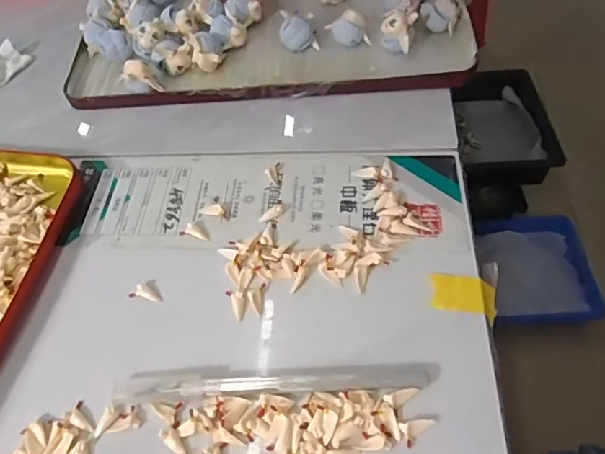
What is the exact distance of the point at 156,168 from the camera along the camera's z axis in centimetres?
32.8

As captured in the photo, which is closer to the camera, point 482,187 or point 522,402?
point 522,402

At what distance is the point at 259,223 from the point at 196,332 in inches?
2.91

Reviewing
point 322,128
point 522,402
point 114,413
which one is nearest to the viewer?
point 114,413

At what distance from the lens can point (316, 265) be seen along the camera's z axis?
275 millimetres

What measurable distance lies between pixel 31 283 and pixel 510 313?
93.6 cm

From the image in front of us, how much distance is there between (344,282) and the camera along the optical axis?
26.8 centimetres

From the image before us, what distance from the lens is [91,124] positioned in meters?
0.36

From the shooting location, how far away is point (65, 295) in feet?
0.93

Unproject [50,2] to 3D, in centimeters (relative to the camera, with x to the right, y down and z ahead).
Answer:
(-23.2, -20.7, 44.6)

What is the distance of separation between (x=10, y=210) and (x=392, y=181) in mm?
241

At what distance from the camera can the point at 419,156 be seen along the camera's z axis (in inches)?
12.43

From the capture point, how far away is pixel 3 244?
0.29 metres

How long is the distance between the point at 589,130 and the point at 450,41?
48.51 inches

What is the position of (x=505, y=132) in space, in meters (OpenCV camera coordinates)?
(0.471, -0.219, 1.150)

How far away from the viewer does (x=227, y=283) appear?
0.28 meters

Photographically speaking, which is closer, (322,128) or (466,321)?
(466,321)

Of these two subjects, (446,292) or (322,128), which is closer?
(446,292)

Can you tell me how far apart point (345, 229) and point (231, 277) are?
71mm

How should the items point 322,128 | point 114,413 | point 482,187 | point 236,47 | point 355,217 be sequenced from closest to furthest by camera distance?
point 114,413
point 355,217
point 322,128
point 236,47
point 482,187

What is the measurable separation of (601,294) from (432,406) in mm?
952

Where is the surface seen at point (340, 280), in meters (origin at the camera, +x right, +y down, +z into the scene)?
(0.021, 0.029, 0.268)

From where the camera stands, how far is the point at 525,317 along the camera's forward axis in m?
1.00
